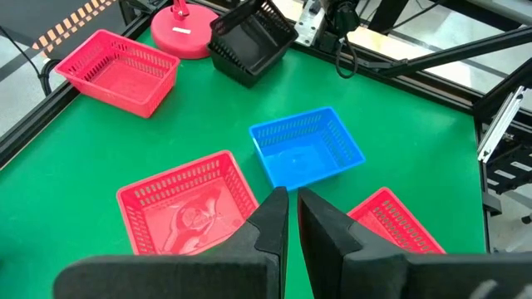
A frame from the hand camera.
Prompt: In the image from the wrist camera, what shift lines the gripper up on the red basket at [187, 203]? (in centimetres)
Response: left 12.7, down 14.7

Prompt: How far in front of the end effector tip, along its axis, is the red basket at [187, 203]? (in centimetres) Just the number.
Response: 24.1

